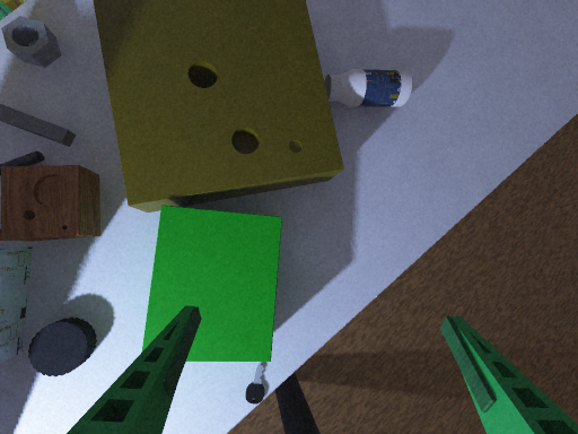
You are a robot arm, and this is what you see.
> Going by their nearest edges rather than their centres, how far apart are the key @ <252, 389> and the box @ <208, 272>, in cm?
Approximately 2.6 centimeters.
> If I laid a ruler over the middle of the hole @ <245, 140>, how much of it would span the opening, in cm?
Approximately 2.8 centimeters.
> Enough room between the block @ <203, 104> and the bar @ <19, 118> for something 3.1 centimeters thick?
Yes.
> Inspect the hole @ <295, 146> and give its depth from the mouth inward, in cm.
Approximately 0.3 centimeters.
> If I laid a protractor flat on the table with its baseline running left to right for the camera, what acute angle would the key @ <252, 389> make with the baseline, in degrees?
Approximately 78°.
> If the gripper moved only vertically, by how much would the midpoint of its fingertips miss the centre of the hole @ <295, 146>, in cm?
Approximately 13.3 centimeters.
